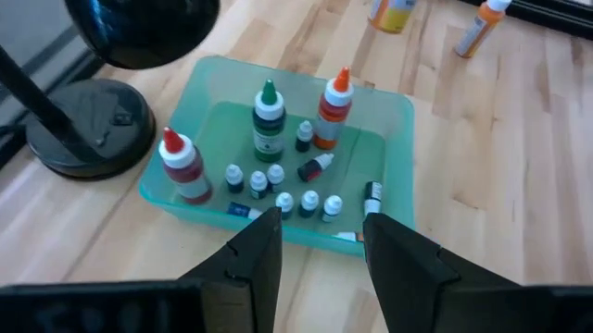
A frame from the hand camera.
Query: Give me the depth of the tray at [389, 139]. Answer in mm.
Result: Roughly 388 mm
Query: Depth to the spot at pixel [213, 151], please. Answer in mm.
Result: Roughly 364 mm
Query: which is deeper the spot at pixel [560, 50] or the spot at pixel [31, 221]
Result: The spot at pixel [560, 50]
